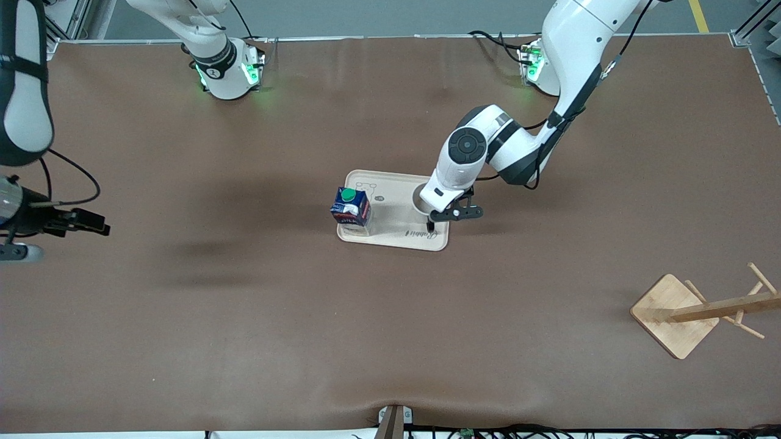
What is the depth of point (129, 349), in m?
1.021
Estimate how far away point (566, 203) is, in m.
1.138
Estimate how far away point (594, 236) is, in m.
1.099
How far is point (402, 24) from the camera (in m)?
2.412
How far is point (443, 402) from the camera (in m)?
0.947
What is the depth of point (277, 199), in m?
1.163
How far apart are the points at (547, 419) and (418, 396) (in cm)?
30.6
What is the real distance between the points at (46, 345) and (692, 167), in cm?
182.8
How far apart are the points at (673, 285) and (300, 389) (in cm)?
98.3
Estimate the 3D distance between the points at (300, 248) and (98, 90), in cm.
88.1
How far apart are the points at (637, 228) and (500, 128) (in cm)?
62.3
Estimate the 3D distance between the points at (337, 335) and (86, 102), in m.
1.113
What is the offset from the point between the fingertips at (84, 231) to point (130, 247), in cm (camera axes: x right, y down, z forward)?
-11.4, 5.4, 31.7
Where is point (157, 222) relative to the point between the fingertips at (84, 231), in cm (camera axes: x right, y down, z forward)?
-5.2, -1.7, 34.1
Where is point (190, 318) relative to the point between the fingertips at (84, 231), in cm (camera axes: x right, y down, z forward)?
8.9, 23.3, 24.6
